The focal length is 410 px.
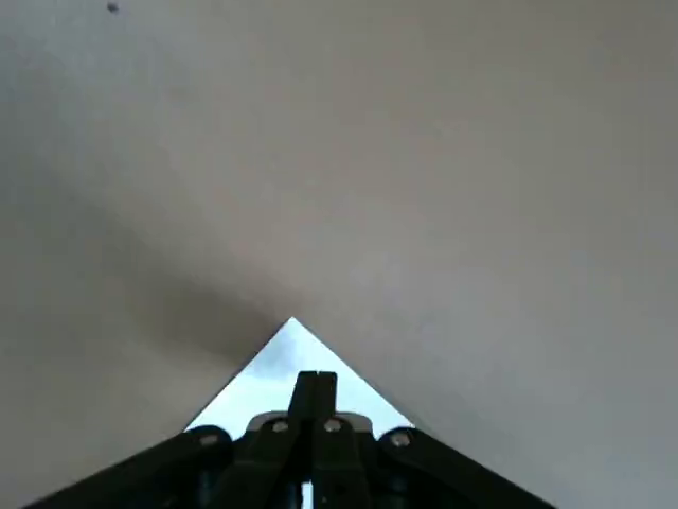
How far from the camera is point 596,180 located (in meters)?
0.20

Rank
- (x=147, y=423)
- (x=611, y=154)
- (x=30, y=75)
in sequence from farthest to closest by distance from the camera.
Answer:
(x=611, y=154) > (x=147, y=423) > (x=30, y=75)

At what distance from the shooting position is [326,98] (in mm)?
171

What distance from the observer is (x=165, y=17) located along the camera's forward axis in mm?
154

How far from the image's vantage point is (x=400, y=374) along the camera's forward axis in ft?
0.64

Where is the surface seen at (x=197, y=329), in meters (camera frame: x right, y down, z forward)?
(-0.060, 0.029, 0.173)

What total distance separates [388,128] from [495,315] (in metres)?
0.10

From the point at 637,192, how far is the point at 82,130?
25.8 centimetres

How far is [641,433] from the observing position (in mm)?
232

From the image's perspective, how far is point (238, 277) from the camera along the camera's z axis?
173 millimetres

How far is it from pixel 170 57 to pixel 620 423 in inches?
11.36

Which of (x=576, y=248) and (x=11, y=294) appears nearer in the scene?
(x=11, y=294)

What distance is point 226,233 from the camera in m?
0.17

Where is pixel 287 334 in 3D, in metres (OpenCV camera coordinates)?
(-0.023, 0.032, 0.180)

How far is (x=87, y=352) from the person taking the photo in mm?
164

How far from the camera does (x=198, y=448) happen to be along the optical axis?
0.326 ft

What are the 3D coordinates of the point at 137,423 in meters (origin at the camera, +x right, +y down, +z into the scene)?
(-0.086, 0.069, 0.173)

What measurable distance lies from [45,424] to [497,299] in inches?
8.08

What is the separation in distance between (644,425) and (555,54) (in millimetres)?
208

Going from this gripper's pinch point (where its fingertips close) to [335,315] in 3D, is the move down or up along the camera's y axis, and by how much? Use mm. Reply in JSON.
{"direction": "up", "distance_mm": 26}

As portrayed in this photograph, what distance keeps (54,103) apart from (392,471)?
0.17m

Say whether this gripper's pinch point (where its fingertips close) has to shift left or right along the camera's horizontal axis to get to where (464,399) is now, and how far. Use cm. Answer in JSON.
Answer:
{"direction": "right", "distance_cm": 7.0}

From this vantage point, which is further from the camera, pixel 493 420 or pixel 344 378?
pixel 493 420

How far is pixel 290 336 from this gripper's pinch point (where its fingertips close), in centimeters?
3.3

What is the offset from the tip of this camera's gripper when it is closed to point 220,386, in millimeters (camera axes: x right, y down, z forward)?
(-44, 4, 22)

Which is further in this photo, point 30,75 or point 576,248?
point 576,248

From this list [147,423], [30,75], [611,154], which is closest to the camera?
[30,75]
